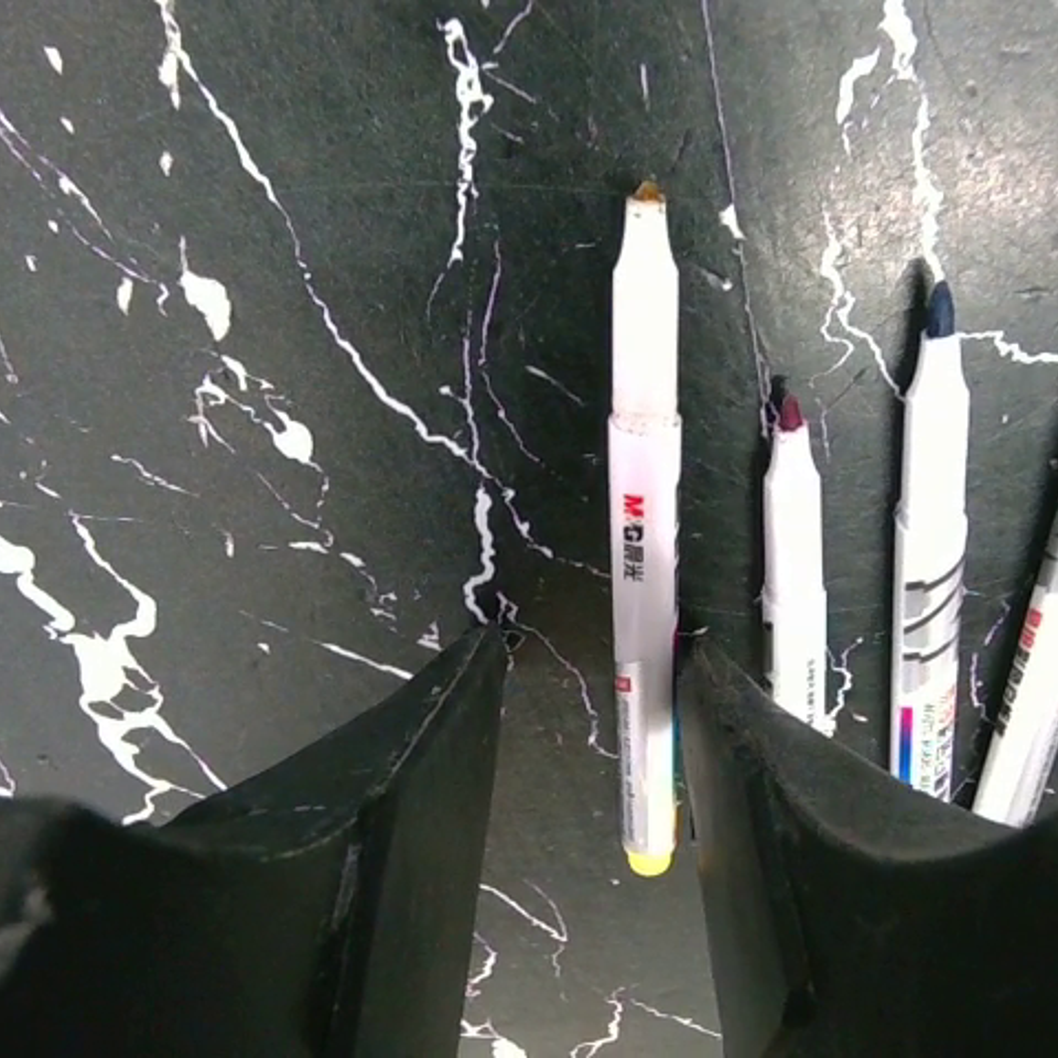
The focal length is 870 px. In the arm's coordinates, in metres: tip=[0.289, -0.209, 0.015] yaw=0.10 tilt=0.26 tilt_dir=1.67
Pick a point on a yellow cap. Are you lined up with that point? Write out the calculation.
Yellow cap: at (644, 865)
Spot straight below the gripper: (586, 644)
Gap right in the image ≈ 0.011 m
Gap up in the image ≈ -0.050 m
Image right, in the arm's axes = (cos(yaw), sin(yaw)) = (cos(0.10), sin(0.10)) = (0.995, 0.100)
Image up, in the arm's axes = (-sin(yaw), cos(yaw)) = (-0.100, 0.995)
Move = gap right · image right + gap up · image up = 0.011 · (0.995, 0.100) + (-0.050) · (-0.100, 0.995) = (0.016, -0.049) m
Target = tip + move = (0.289, -0.209) + (0.016, -0.049) = (0.305, -0.258) m
Length of the move = √(0.016² + (-0.049)²) = 0.052 m
Lined up (within 0.02 m)? 0.052 ≥ 0.02, so no
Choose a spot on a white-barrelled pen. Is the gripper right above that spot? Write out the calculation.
White-barrelled pen: at (929, 585)
Spot straight below the gripper: (586, 644)
Gap right in the image ≈ 0.051 m
Gap up in the image ≈ 0.020 m
Image right, in the arm's axes = (cos(yaw), sin(yaw)) = (cos(0.10), sin(0.10)) = (0.995, 0.100)
Image up, in the arm's axes = (-sin(yaw), cos(yaw)) = (-0.100, 0.995)
Move = gap right · image right + gap up · image up = 0.051 · (0.995, 0.100) + 0.020 · (-0.100, 0.995) = (0.049, 0.025) m
Target = tip + move = (0.289, -0.209) + (0.049, 0.025) = (0.338, -0.184) m
Length of the move = √(0.049² + 0.025²) = 0.055 m
Lined up (within 0.02 m)? 0.055 ≥ 0.02, so no
